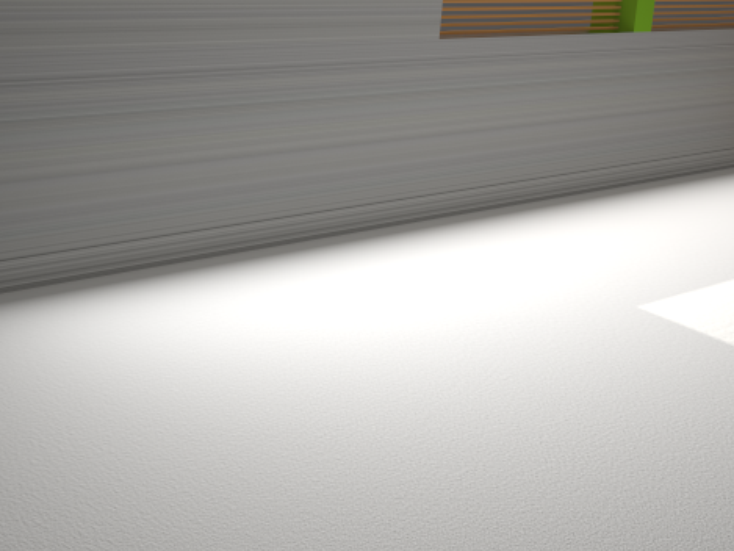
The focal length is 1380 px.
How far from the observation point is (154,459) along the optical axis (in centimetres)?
277

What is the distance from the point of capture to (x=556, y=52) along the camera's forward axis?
548 cm

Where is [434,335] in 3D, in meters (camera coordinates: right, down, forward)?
(0.18, 0.16, 3.74)

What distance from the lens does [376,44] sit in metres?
4.69

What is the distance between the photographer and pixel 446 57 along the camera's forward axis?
16.3 feet

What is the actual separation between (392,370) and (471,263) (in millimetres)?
1170

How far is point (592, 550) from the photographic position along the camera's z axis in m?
2.56

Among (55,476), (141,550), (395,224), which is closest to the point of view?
(141,550)

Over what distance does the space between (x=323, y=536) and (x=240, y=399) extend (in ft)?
2.27

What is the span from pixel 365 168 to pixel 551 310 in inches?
40.0

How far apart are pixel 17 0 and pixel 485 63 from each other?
81.5 inches

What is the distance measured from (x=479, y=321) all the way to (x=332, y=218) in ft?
3.23

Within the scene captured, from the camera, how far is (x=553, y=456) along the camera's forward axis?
2985 millimetres

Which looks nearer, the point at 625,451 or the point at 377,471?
the point at 377,471

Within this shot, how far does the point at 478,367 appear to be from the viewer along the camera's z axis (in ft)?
11.6

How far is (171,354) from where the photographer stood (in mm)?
3409

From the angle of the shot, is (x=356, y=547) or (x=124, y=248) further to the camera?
(x=124, y=248)

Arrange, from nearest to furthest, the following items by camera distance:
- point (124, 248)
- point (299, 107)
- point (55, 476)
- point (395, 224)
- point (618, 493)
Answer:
1. point (55, 476)
2. point (618, 493)
3. point (124, 248)
4. point (299, 107)
5. point (395, 224)

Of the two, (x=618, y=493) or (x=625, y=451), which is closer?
(x=618, y=493)

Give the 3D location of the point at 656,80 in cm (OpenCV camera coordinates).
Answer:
(125, -84, 607)

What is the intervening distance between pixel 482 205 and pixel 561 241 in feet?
1.61

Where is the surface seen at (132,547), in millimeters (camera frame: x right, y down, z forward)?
(-409, 473, 2400)

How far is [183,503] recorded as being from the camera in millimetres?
2591
